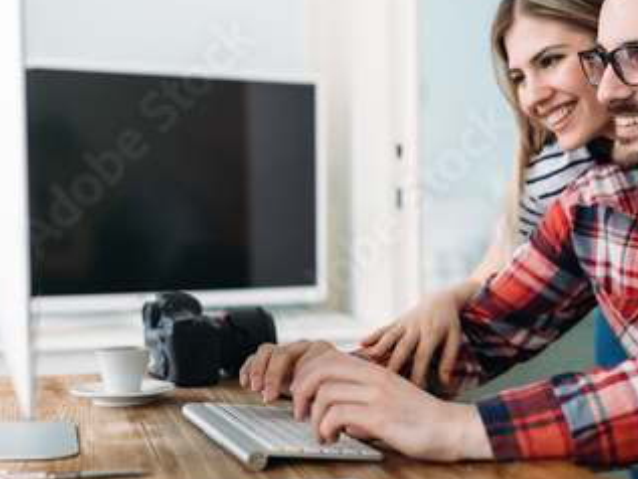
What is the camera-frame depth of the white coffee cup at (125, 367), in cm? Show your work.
Edge pixels: (96, 355), (148, 355)
Physical size across the view ~ 6.9 cm
Size in pixels = 148 - 96 = 52 px
Focal length ~ 890 px
Depth = focal length * physical size / size in pixels = 890 * 6.9 / 52 = 118.1 cm
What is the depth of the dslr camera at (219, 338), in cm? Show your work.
Edge pixels: (144, 339), (277, 339)
Physical size across the view ~ 20.2 cm
Size in pixels = 277 - 144 = 133 px
Depth = focal length * physical size / size in pixels = 890 * 20.2 / 133 = 135.2 cm
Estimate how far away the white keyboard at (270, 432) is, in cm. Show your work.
Edge pixels: (182, 409), (382, 458)
Physical size across the view ~ 20.8 cm
Size in pixels = sqrt((382 - 182)**2 + (458 - 409)**2) = 206 px
Depth = focal length * physical size / size in pixels = 890 * 20.8 / 206 = 89.9 cm
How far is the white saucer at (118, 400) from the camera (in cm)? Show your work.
Edge pixels: (70, 392), (174, 387)
Physical size across the view ~ 13.5 cm
Size in pixels = sqrt((174 - 70)**2 + (392 - 387)**2) = 104 px
Depth = focal length * physical size / size in pixels = 890 * 13.5 / 104 = 115.5 cm
